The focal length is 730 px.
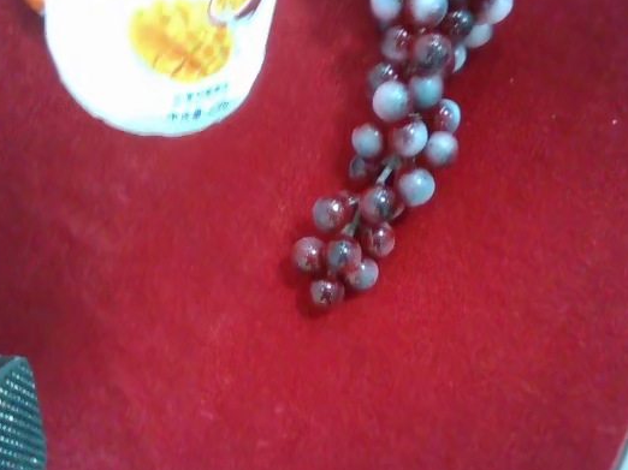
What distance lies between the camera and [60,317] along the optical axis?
379 millimetres

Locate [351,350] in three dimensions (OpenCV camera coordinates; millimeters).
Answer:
(19, 58, 366)

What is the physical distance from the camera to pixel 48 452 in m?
0.37

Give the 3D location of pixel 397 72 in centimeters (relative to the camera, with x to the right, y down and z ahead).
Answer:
(3.9, -7.5, 34.0)

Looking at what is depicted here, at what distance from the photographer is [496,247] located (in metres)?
0.37

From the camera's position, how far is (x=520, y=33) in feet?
1.24

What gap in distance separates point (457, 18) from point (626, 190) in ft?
0.39

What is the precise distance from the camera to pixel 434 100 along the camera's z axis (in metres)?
0.34

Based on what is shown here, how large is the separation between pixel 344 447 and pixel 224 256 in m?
0.11

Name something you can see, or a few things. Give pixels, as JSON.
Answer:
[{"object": "bottle", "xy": [160, 24]}]

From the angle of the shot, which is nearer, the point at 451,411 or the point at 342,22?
the point at 451,411

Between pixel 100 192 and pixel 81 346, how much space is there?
0.08 metres

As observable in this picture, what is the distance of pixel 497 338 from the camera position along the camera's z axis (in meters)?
0.36

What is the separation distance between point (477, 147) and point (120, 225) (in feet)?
0.61

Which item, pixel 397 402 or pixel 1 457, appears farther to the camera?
pixel 397 402

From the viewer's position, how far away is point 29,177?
0.39m

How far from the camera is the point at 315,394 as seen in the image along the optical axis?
364 mm
